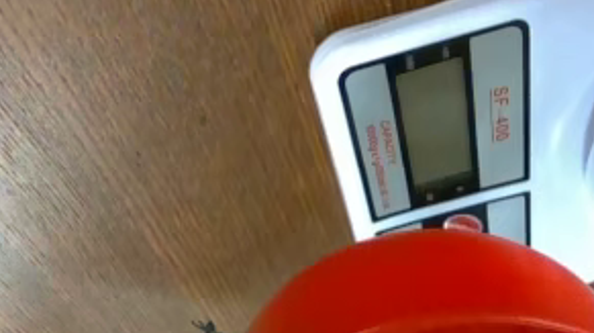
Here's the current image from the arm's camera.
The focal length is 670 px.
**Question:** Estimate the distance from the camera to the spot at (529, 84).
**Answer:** Somewhere near 20.8 centimetres.

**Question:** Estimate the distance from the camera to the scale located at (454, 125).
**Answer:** Somewhere near 21.4 centimetres.

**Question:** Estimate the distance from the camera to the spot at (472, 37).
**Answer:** Somewhere near 19.2 centimetres.

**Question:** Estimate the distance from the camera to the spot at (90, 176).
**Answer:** Somewhere near 21.0 centimetres.

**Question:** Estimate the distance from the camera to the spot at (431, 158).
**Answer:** Somewhere near 22.2 centimetres.

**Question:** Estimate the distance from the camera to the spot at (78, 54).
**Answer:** Somewhere near 18.1 centimetres.

